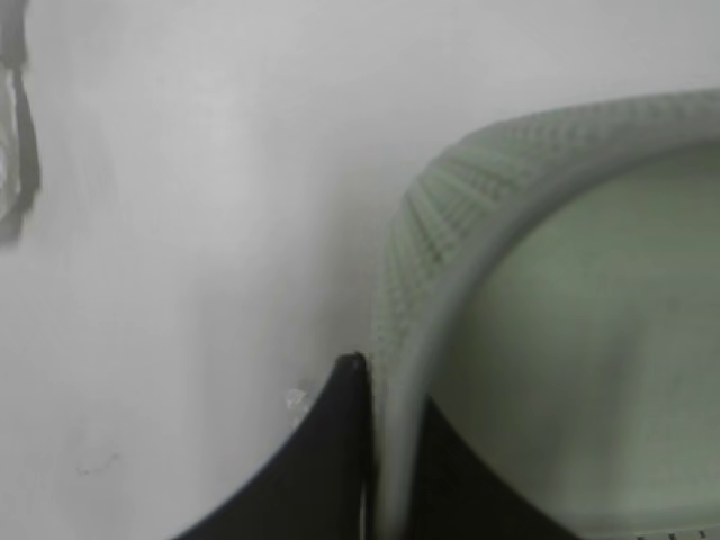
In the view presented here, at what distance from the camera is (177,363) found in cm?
21.0

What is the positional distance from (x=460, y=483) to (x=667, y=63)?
0.190 m

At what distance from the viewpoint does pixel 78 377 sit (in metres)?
0.208

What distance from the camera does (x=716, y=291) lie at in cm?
15.8

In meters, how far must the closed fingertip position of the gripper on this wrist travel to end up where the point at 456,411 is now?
0.049

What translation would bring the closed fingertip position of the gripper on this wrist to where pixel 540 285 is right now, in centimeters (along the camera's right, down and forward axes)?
(4.8, -2.2, 3.4)

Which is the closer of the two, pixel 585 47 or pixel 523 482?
pixel 523 482

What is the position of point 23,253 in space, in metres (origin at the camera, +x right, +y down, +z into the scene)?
(-0.119, 0.001, 0.197)

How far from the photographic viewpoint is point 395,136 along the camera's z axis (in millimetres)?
200

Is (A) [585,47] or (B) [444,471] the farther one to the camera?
(A) [585,47]

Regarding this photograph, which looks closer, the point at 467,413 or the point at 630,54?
the point at 467,413

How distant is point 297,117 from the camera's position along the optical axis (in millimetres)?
196

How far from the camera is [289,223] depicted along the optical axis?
203 millimetres

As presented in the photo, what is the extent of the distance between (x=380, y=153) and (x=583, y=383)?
10.1cm

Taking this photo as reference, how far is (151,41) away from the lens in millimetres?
188

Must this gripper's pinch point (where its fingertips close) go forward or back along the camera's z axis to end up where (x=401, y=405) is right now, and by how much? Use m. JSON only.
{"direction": "back", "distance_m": 0.026}

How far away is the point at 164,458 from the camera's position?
0.217 m

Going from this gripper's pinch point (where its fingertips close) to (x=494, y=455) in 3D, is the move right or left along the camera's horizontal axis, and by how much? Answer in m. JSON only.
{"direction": "right", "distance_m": 0.037}

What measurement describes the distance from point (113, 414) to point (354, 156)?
133 millimetres

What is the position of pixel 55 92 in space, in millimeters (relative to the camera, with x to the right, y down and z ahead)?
(-102, -53, 188)

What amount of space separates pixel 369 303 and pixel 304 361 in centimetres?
3.4

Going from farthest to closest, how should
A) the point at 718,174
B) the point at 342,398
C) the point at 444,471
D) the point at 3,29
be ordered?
the point at 3,29, the point at 718,174, the point at 342,398, the point at 444,471

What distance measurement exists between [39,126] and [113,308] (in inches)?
2.66

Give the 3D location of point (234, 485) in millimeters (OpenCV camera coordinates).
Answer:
(-50, 93, 221)

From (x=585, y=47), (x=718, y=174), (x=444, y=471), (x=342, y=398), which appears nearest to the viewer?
(x=444, y=471)

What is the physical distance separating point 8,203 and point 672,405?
0.724 feet

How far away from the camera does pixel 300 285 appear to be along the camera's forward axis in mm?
208
